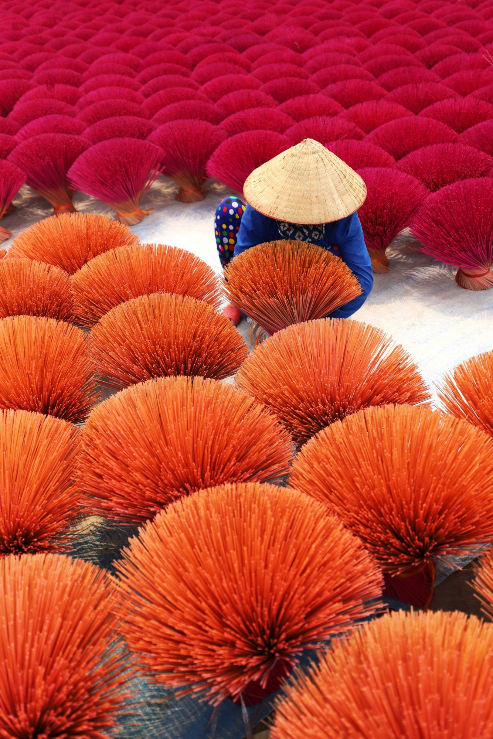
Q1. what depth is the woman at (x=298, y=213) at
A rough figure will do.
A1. 286 cm.

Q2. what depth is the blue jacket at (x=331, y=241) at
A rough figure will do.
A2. 313 cm.

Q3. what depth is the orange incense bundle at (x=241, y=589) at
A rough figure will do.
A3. 192 cm.

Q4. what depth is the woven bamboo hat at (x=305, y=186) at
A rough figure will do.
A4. 286 cm.

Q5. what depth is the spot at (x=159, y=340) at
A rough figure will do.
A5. 266 cm.

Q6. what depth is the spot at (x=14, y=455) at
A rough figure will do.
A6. 226 cm.

